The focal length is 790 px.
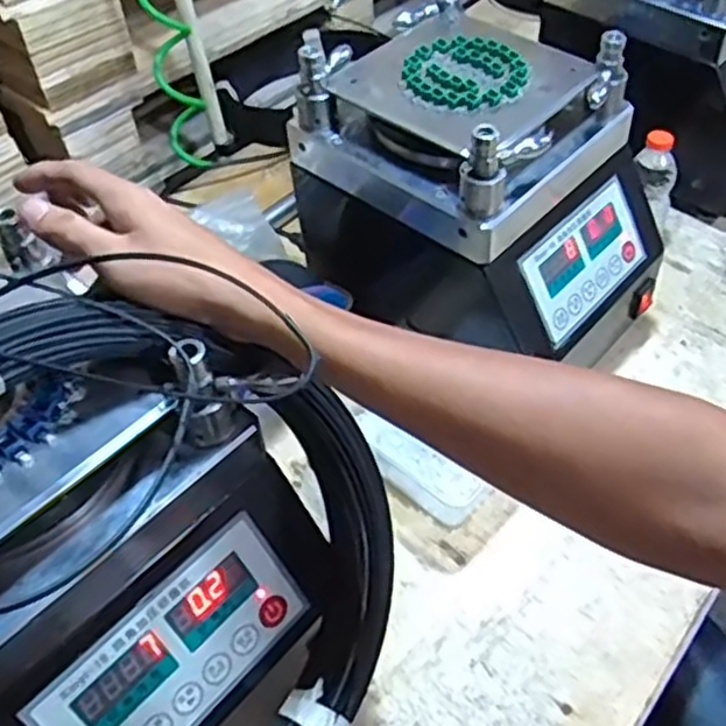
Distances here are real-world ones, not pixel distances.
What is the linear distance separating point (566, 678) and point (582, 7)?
0.70 meters

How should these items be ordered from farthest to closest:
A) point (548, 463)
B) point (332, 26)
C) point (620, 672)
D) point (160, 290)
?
point (332, 26) > point (620, 672) > point (160, 290) > point (548, 463)

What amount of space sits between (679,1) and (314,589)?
672mm

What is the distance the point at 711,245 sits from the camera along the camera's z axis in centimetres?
88.6

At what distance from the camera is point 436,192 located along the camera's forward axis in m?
0.60

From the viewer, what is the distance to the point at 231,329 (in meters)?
0.44

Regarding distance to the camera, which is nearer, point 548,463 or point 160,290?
point 548,463

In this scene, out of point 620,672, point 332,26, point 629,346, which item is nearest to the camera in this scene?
point 620,672

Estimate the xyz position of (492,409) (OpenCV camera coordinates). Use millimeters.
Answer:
(60, 21, 365)

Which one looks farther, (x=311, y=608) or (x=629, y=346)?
(x=629, y=346)

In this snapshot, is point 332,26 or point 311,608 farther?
point 332,26

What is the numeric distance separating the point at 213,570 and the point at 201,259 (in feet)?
0.64

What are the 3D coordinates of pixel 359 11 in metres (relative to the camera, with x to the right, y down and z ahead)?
(-0.004, -0.559, 1.237)

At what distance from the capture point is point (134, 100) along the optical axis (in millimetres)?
1008

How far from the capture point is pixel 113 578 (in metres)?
0.45

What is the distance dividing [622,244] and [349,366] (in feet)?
1.35

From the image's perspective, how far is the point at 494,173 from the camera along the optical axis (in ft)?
1.87

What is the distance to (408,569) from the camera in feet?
2.18

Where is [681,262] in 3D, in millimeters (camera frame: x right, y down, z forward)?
(365, -115, 873)

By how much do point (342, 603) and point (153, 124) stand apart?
84.0 centimetres

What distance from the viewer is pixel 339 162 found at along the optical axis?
2.159 feet

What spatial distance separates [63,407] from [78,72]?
0.63 meters

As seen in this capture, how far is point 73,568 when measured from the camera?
429 mm
